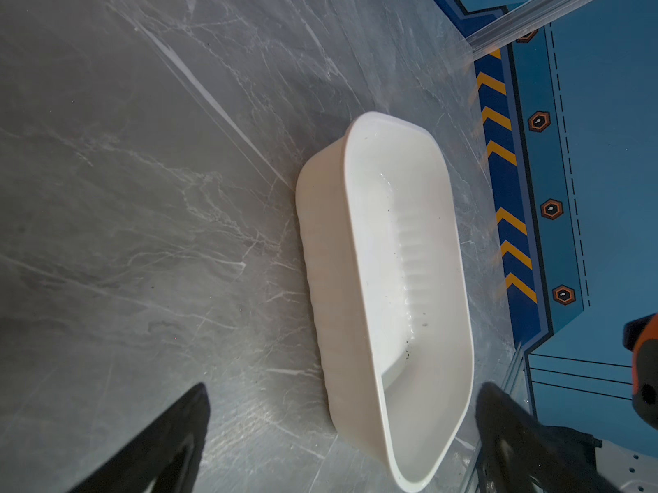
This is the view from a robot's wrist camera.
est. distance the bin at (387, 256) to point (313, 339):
4.9 inches
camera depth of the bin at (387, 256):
11.7 inches
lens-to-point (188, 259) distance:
6.2 inches
